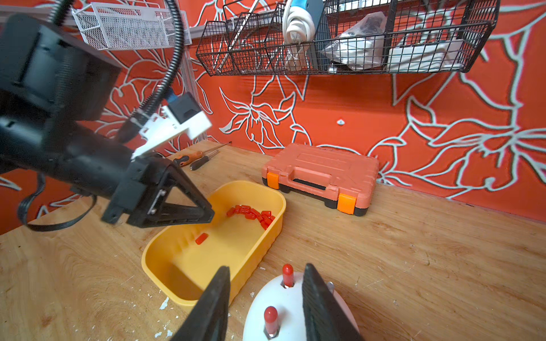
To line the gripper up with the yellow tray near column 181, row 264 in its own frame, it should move 6 inches left and 9 inches down.
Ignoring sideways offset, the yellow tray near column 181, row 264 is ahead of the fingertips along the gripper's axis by 7 inches.
